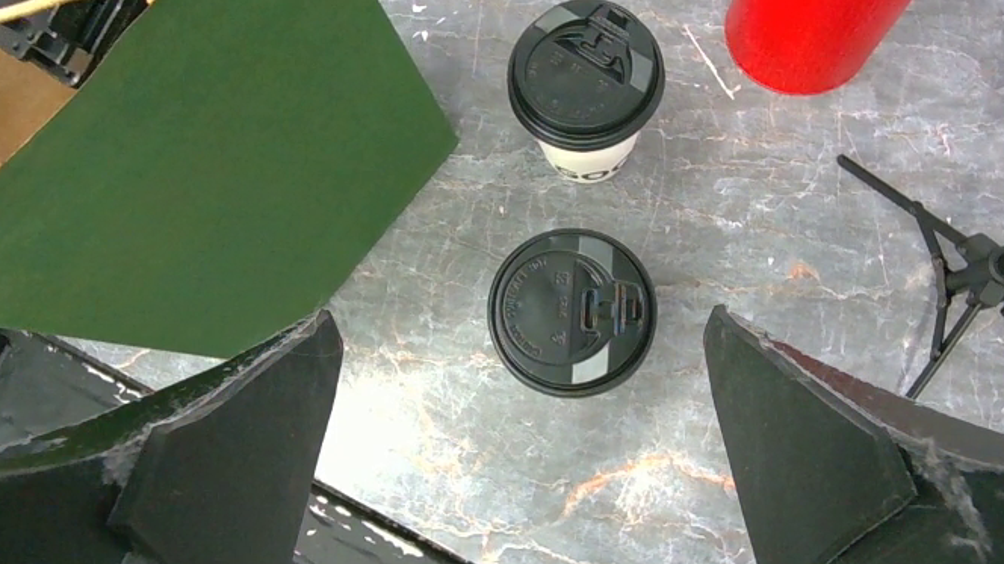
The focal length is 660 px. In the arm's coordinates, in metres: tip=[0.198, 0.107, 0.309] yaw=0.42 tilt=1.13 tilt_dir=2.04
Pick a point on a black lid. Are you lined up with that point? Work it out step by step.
Black lid: pixel (572, 292)
Where the gripper would land if lowered straight down: (566, 373)
Error right in the image ≈ 0.003 m
Error up in the image ≈ 0.041 m
Image right, in the arm's axes = (cos(yaw), sin(yaw)) = (cos(0.42), sin(0.42)) = (0.913, 0.408)
Image up, in the arm's axes = (-sin(yaw), cos(yaw)) = (-0.408, 0.913)
Move = error right × image right + error up × image up = 0.003 × (0.913, 0.408) + 0.041 × (-0.408, 0.913) = (-0.014, 0.039) m
New position = tip + move = (0.198, 0.107) + (-0.014, 0.039) = (0.184, 0.146) m
Distance to move = √((-0.014)² + 0.039²) = 0.041 m
Lined up (within 0.02 m)? 0.041 ≥ 0.02, so no
